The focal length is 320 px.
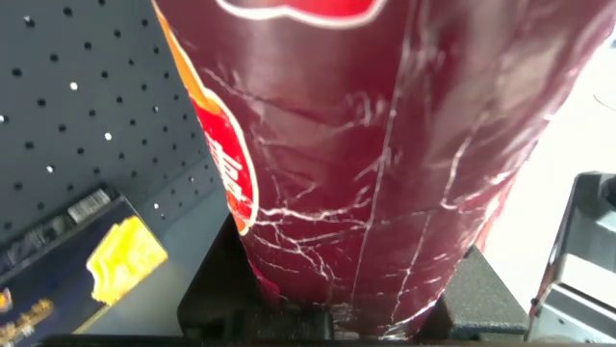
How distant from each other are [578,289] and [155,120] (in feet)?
1.801

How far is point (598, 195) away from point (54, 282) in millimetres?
708

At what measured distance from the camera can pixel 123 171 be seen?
11.91 inches

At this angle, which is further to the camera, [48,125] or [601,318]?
[601,318]

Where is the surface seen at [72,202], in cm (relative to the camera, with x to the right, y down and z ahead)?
(-20.8, 2.2, 27.7)

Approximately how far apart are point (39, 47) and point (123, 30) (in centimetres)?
5.9

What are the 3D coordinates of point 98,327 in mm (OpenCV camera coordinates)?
(-202, 144, 303)

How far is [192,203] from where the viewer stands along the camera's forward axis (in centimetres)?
39.0

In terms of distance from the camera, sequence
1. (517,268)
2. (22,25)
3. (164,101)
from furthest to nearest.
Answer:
(517,268) > (164,101) > (22,25)

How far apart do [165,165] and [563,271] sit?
0.524 m

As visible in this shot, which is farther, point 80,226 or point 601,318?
point 601,318

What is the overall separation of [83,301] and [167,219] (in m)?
0.113

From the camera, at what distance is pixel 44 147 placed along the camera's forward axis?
24.5 cm

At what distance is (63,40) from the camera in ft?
0.740

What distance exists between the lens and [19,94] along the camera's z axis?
220mm

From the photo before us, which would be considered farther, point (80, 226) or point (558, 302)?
point (558, 302)

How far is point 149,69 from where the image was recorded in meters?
0.282

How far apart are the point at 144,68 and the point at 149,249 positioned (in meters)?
0.174

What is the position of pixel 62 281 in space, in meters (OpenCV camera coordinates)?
(-0.204, 0.086, 0.260)

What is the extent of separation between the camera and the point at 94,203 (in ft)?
0.886

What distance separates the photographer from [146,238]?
312mm

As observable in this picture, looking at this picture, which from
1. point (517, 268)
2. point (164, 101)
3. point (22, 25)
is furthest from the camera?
point (517, 268)

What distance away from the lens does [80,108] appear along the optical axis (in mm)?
252
